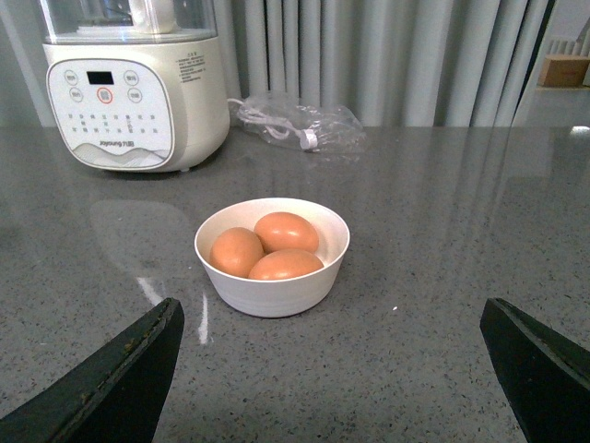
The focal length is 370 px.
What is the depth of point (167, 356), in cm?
9.2
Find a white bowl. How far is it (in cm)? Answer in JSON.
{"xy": [254, 297], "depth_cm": 24.9}
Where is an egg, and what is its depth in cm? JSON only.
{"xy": [236, 249], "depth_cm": 27.5}
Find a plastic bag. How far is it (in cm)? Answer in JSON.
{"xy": [271, 114], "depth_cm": 66.4}
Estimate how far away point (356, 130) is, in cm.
59.0
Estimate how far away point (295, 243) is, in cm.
30.0
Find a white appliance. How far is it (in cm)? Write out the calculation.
Location: (135, 88)
Edge pixels: (47, 85), (224, 85)
Apparent size = 224 - 47 = 177 px
Actual size ≈ 21.5 cm
Depth = focal length × actual size / apparent size = 370 × 21.5 / 177 = 44.9 cm
